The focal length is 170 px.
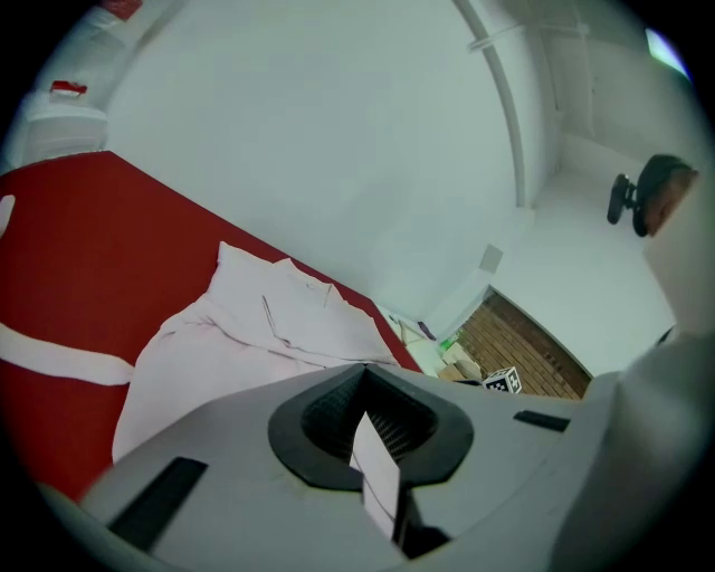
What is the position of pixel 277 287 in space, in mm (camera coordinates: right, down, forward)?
(-185, 10, 352)

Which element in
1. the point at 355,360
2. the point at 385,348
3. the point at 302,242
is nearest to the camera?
the point at 355,360

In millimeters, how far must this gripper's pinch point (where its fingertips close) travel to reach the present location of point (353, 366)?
16

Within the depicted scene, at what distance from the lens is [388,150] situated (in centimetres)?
49.1

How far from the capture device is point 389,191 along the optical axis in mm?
587

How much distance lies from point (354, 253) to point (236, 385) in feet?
1.95

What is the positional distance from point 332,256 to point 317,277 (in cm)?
10.4

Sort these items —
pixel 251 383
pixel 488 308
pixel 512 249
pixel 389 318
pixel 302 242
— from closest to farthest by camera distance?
1. pixel 251 383
2. pixel 302 242
3. pixel 389 318
4. pixel 512 249
5. pixel 488 308

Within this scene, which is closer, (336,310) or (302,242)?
(336,310)

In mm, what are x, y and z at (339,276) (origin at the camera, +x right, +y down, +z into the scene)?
(-94, -27, 708)

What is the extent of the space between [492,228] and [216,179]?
1572mm

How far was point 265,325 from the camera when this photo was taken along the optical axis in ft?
0.79

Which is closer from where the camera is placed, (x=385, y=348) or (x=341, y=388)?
(x=341, y=388)

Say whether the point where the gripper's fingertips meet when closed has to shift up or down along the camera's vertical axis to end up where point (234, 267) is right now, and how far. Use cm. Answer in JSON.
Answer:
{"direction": "up", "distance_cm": 8.2}

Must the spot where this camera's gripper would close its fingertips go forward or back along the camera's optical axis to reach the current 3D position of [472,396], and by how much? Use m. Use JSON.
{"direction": "back", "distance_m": 0.052}

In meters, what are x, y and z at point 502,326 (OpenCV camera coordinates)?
(1.168, 0.365, 1.146)

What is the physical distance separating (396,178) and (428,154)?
0.18 metres

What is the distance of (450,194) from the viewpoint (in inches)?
28.24

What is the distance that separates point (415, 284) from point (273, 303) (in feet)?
2.76

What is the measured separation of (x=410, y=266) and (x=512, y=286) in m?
0.96

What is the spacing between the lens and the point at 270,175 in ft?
1.31

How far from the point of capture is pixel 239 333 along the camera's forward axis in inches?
7.53

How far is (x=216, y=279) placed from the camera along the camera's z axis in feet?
0.71

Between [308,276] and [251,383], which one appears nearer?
[251,383]

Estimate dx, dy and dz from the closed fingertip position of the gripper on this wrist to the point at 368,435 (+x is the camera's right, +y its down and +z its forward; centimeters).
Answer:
(0.2, 17.7, 9.5)

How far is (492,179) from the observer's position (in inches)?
30.69

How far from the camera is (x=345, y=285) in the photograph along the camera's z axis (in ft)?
2.47
